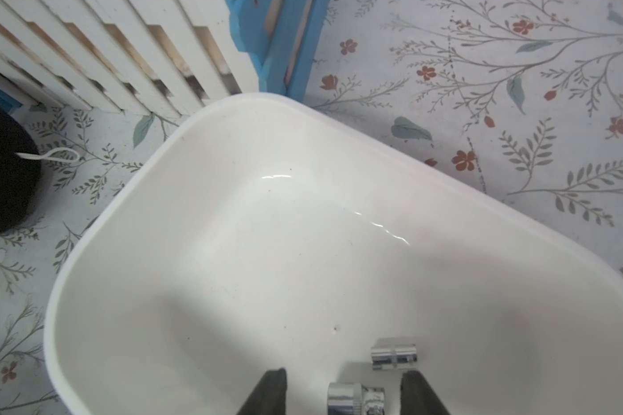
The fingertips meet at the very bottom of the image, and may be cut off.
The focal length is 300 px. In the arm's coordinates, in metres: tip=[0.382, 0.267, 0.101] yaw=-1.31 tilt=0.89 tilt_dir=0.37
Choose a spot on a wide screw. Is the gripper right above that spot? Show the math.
Wide screw: at (357, 412)
Going straight down, the gripper lands at: (361, 376)
Offset right in the picture: about -0.002 m
Offset up in the picture: about -0.016 m
Picture right, in the arm's axes = (cos(yaw), sin(yaw)) = (cos(-1.31), sin(-1.31)) = (0.258, -0.966)
Picture up, in the arm's axes = (-sin(yaw), cos(yaw)) = (0.966, 0.258)
Move = offset right * picture right + offset up * picture up = -0.002 * (0.258, -0.966) + (-0.016) * (0.966, 0.258) = (-0.016, -0.002) m
Goal = tip + move = (0.382, 0.267) + (-0.016, -0.002) = (0.366, 0.265) m
Distance to move = sqrt((-0.016)^2 + (-0.002)^2) = 0.016 m
Lined up (within 0.02 m)? 0.016 < 0.02, so yes
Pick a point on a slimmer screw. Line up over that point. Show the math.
Slimmer screw: at (394, 354)
Going straight down, the gripper lands at: (361, 376)
Offset right in the picture: about 0.019 m
Offset up in the picture: about 0.010 m
Picture right, in the arm's axes = (cos(yaw), sin(yaw)) = (cos(-1.31), sin(-1.31)) = (0.258, -0.966)
Picture up, in the arm's axes = (-sin(yaw), cos(yaw)) = (0.966, 0.258)
Move = offset right * picture right + offset up * picture up = 0.019 * (0.258, -0.966) + 0.010 * (0.966, 0.258) = (0.015, -0.016) m
Goal = tip + move = (0.382, 0.267) + (0.015, -0.016) = (0.397, 0.251) m
Distance to move = sqrt(0.015^2 + (-0.016)^2) = 0.022 m
Already lined up (within 0.02 m)? 0.022 >= 0.02, so no
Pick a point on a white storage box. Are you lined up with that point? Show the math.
White storage box: at (57, 327)
Going straight down, the gripper lands at: (361, 376)
Offset right in the picture: about -0.137 m
Offset up in the picture: about 0.020 m
Picture right, in the arm's axes = (cos(yaw), sin(yaw)) = (cos(-1.31), sin(-1.31)) = (0.258, -0.966)
Picture up, in the arm's axes = (-sin(yaw), cos(yaw)) = (0.966, 0.258)
Move = offset right * picture right + offset up * picture up = -0.137 * (0.258, -0.966) + 0.020 * (0.966, 0.258) = (-0.016, 0.138) m
Goal = tip + move = (0.382, 0.267) + (-0.016, 0.138) = (0.366, 0.405) m
Distance to move = sqrt((-0.016)^2 + 0.138^2) = 0.139 m
Lined up (within 0.02 m)? 0.139 >= 0.02, so no
